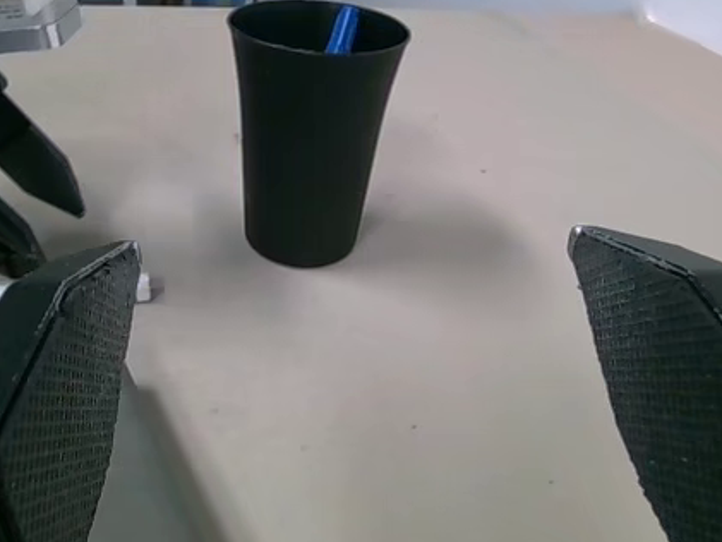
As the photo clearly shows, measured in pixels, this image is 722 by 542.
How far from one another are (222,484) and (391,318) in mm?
106

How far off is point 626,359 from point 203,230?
0.849 feet

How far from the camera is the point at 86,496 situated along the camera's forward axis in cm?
7.8

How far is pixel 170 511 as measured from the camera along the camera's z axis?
0.21m

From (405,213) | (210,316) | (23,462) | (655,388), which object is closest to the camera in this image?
(23,462)

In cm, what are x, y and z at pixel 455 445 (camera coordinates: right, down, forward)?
(3.2, 6.0, 24.3)

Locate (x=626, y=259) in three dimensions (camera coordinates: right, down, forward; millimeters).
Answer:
(34, -2, 91)

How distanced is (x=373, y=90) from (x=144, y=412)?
0.15 m

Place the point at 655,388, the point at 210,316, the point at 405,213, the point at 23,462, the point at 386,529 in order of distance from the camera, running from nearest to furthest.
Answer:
the point at 23,462
the point at 655,388
the point at 386,529
the point at 210,316
the point at 405,213

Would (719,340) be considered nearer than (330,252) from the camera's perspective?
Yes

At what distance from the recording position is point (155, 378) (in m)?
0.25

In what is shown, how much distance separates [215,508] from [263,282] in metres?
0.11

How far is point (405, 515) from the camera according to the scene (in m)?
0.22

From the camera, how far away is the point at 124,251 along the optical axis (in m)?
0.09

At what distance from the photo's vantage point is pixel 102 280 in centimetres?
8.3

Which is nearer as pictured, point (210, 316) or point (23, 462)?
point (23, 462)

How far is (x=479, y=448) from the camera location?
0.24 m

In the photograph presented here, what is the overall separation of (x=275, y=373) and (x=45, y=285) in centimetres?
18.6

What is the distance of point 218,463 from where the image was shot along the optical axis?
8.72 inches

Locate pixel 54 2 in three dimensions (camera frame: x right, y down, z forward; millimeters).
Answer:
(-107, -94, 220)

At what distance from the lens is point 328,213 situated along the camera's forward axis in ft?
0.98

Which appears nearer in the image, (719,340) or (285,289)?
(719,340)

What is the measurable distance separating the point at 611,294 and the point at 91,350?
6.8 cm
